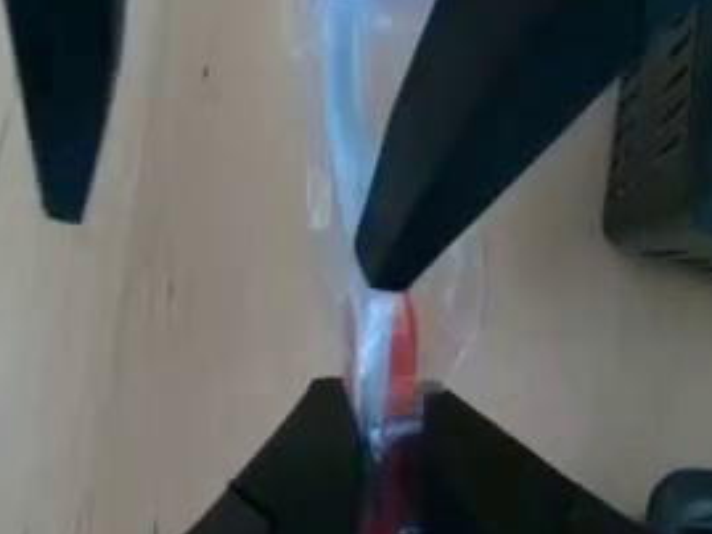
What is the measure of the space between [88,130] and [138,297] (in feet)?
0.298

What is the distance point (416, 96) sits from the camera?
0.092 meters

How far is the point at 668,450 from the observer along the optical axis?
0.191 meters

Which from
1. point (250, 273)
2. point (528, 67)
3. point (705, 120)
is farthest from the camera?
point (250, 273)

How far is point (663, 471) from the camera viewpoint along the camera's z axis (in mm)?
190

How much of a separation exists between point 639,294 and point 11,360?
0.135 meters

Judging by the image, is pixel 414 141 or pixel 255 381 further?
pixel 255 381

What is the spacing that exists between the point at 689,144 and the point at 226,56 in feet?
0.308

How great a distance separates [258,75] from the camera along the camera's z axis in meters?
0.183

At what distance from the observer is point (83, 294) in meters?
0.164

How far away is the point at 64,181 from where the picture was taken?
0.270 ft

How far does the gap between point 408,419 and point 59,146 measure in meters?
0.047

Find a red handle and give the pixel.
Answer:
(374, 342)

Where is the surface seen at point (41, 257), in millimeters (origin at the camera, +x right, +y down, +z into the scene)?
(-61, -2, 163)

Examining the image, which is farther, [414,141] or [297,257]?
[297,257]

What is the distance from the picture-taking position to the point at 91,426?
159 millimetres

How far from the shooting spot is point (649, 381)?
193mm

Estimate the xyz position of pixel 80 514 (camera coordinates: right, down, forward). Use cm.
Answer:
(-5.1, 4.6, 15.5)
